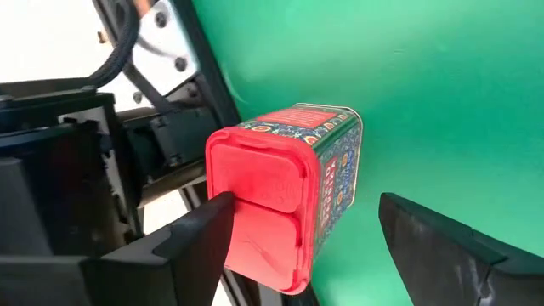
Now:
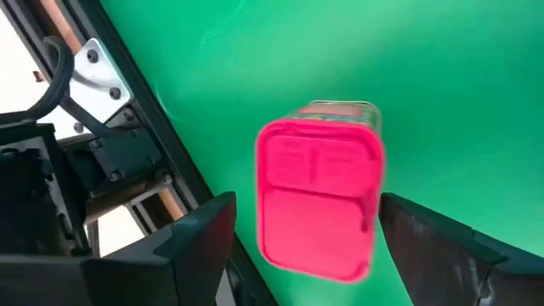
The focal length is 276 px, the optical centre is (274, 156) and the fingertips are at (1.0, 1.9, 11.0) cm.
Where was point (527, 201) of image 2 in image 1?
out of view
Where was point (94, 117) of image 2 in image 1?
[155, 89]
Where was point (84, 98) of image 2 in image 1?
[148, 66]
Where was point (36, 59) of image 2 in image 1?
[101, 18]
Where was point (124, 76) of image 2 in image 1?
[192, 46]
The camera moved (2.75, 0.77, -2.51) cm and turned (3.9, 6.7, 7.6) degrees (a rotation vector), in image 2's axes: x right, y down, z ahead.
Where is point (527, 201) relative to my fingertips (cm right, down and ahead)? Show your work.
In image 1: out of view, so can't triangulate
Depth by eye: about 15.6 cm
Right of the camera: about 14.5 cm
Down from the camera: about 2.6 cm
From the fingertips = (right, down, depth) - fingertips = (14.5, 2.6, 15.6) - (1.0, 1.9, 11.0) = (13.5, 0.7, 4.6) cm
Would the fingertips close on that exact spot? no
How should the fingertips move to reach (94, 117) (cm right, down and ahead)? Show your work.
In image 1: (155, 89)
Lens distortion: small, but the point shifts too little to triangulate reliably
Depth by eye: about 20.9 cm
Right of the camera: about -13.8 cm
Down from the camera: about -3.0 cm
From the fingertips = (right, down, depth) - fingertips = (-13.8, -3.0, 20.9) - (1.0, 1.9, 11.0) = (-14.8, -4.9, 9.9) cm
Would the fingertips close on that exact spot? no
